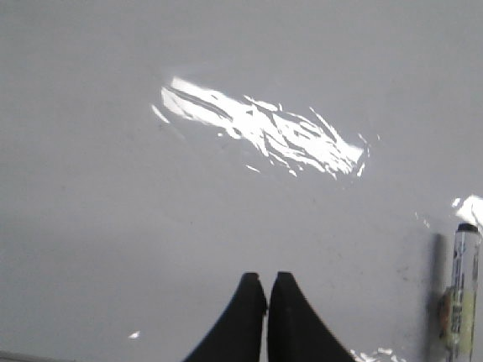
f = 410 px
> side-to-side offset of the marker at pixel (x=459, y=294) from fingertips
0.135 m to the right, more or less.
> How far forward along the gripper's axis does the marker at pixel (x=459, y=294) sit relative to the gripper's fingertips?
Roughly 0.146 m.
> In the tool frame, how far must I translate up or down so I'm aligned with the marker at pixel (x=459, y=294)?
Move 0.102 m down.
